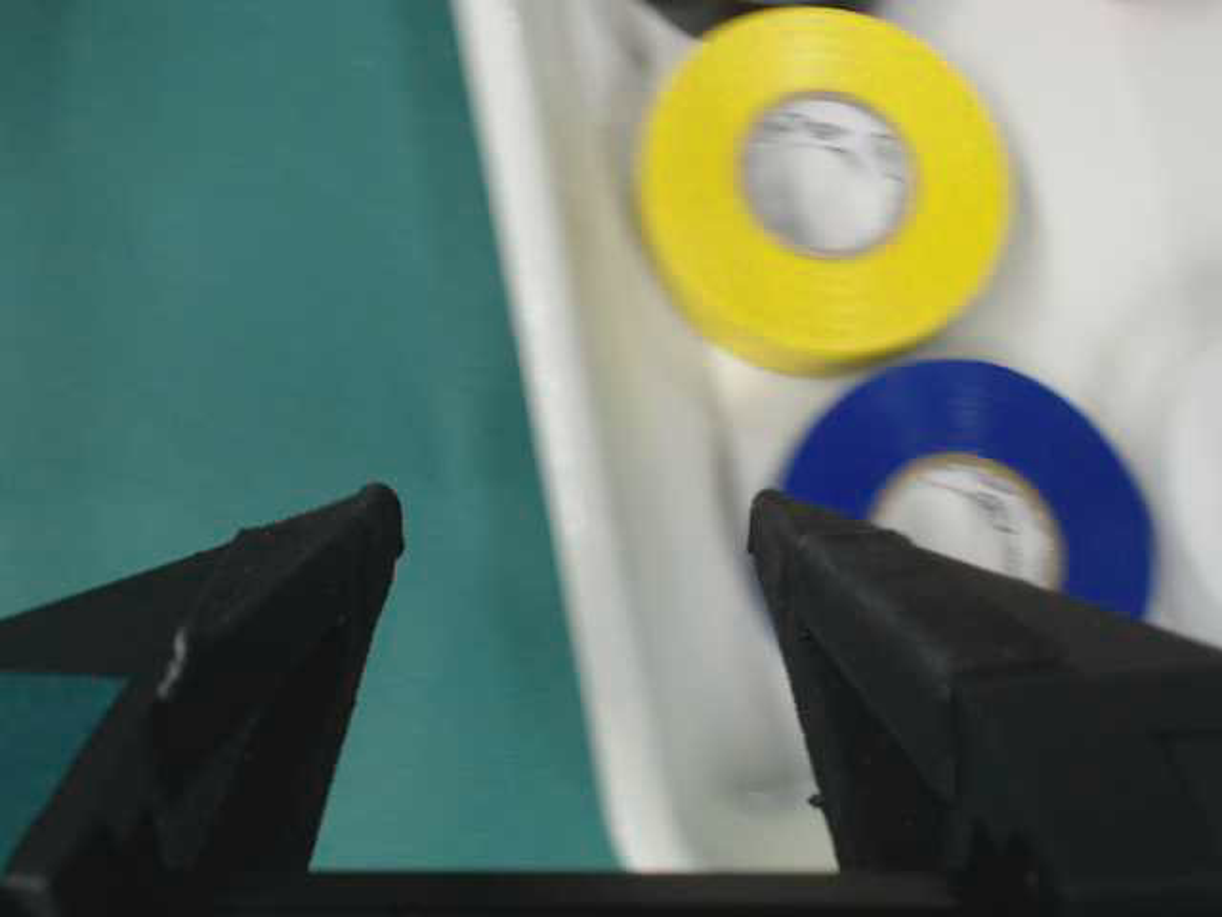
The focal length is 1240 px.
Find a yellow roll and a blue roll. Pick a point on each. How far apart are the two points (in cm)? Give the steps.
Yellow roll: pixel (821, 180), depth ≈ 26.6 cm
Blue roll: pixel (976, 476), depth ≈ 25.1 cm
Gap in the image plane ≈ 7.0 cm
Depth gap = 26.6 - 25.1 = 1.5 cm
Straight-line distance = sqrt(gap in the image plane^2 + depth gap^2) = sqrt(7.0^2 + 1.5^2) = 7.2 cm
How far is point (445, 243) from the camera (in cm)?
26.2
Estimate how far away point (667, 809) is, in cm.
19.8
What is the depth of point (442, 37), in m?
0.273
